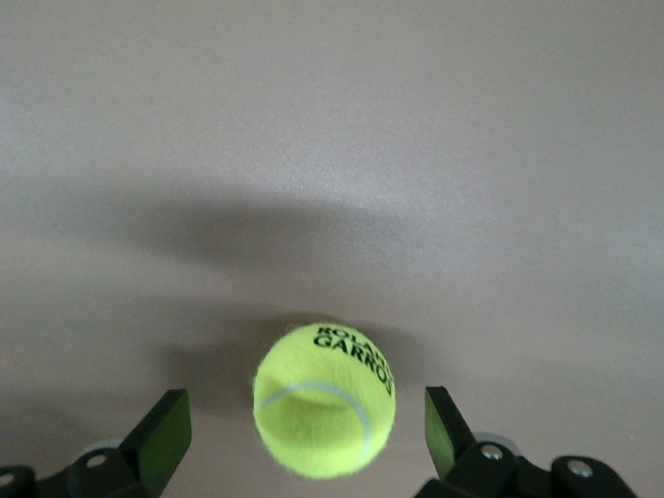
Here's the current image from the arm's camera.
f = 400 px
Guess how far the yellow-green tennis ball at <325, 398> is from the lens. (Unit: inches) Round it. Say it as you would aloud.
Seven inches.
whats closer to the camera the point at <331, 430> or the point at <196, 437>
The point at <331, 430>.
How far into the scene is the point at <570, 450>, counting from the camera in inches? Round it. Say it as you would aloud.
Nine inches.
Depth of the point at <447, 234> from the viewer in inches? Round it. Say it as you would aloud.
Nine inches.
